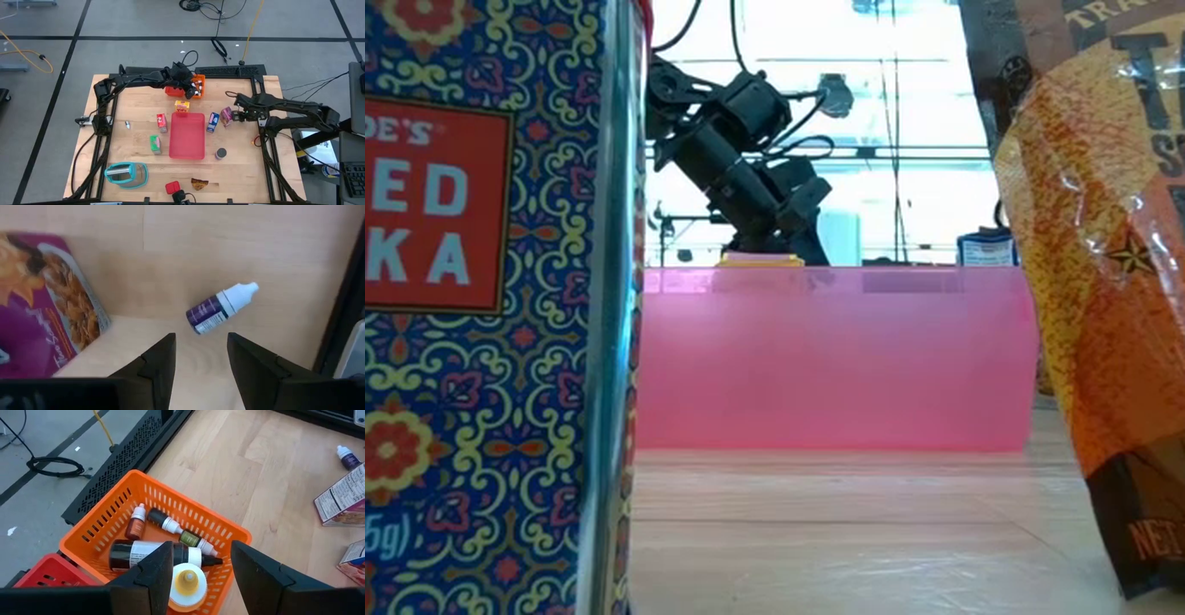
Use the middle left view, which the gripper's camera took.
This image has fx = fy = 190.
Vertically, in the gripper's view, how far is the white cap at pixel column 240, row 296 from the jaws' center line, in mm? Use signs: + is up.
20
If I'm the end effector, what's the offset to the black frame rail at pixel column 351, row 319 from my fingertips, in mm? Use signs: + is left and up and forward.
[-100, 7, 14]
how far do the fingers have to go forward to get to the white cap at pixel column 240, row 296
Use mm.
23
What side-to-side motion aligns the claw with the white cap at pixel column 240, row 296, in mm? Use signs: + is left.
-27
